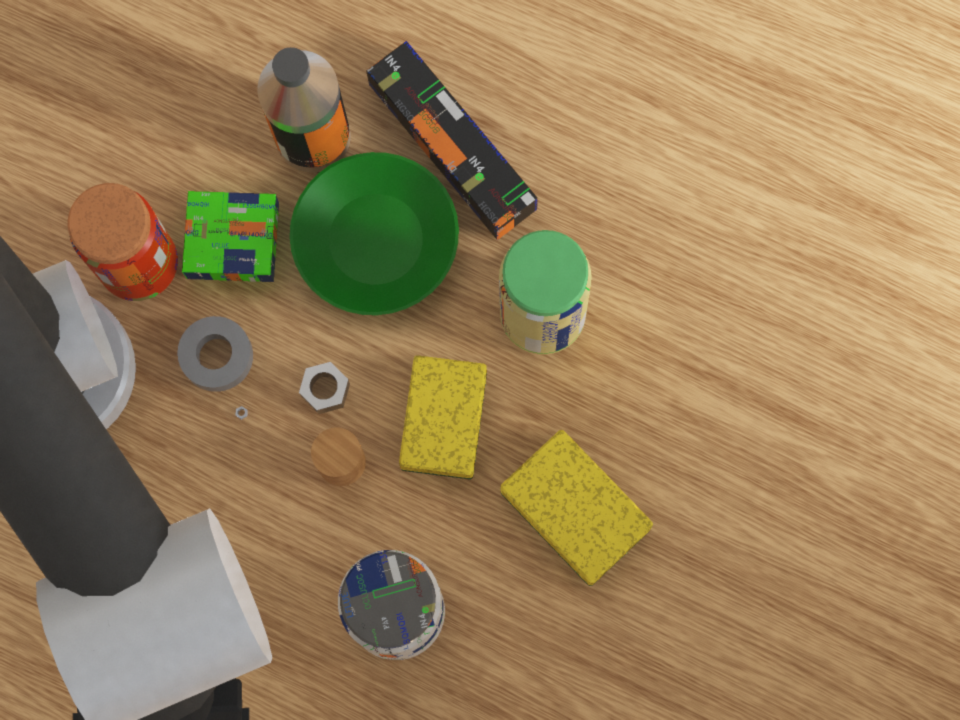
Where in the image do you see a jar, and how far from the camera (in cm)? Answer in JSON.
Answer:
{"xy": [122, 241], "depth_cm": 156.1}

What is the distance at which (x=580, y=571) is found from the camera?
1598 mm

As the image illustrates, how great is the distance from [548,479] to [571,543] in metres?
0.058

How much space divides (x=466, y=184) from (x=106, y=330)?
1.116ft

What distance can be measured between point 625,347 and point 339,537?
30.2 centimetres

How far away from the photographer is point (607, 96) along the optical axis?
1721mm

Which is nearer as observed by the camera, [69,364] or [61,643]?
[61,643]

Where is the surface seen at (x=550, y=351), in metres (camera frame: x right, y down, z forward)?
(0.062, -0.007, 1.655)

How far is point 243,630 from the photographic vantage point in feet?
3.788

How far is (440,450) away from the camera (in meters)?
1.625

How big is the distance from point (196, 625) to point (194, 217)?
60.5 centimetres

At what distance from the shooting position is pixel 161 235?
1.610m

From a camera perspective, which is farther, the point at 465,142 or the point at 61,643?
the point at 465,142

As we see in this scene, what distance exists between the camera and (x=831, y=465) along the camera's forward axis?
5.399 ft

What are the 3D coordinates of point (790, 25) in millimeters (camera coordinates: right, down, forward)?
(285, -307, 1733)

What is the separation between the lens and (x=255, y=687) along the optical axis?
161.4cm

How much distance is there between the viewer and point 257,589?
163.1cm
